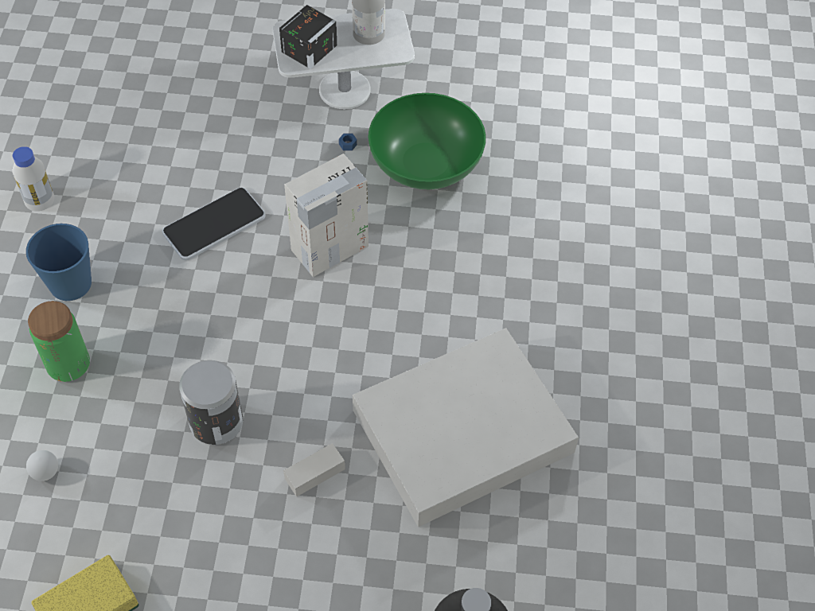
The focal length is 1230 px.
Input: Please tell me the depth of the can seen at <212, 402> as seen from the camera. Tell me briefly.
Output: The depth of the can seen at <212, 402> is 160 cm.
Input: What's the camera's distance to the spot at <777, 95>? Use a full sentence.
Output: The range from the camera to the spot at <777, 95> is 207 cm.
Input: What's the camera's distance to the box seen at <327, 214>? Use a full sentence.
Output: The camera is separated from the box seen at <327, 214> by 174 cm.
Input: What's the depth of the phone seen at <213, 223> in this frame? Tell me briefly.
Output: The depth of the phone seen at <213, 223> is 189 cm.
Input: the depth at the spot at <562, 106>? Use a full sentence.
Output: Seen from the camera, the spot at <562, 106> lies at a depth of 204 cm.
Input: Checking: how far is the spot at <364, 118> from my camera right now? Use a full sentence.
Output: The picture puts the spot at <364, 118> at a depth of 202 cm.
